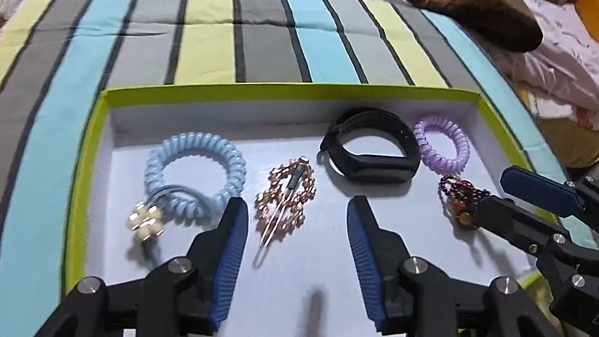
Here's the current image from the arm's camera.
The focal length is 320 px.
Q: Check whether the gold hair clip at [288, 216] measures more than 0.05 m from side to side. Format: JSON
A: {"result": false}
Q: Estimate the camera's range to the black wristband. Use m. Format: JSON
A: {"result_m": 0.177}
Q: Order the gold hair clip at [288, 216] and the striped bedspread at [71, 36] by distance to the camera: which is closest? Format: JSON
A: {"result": "gold hair clip"}
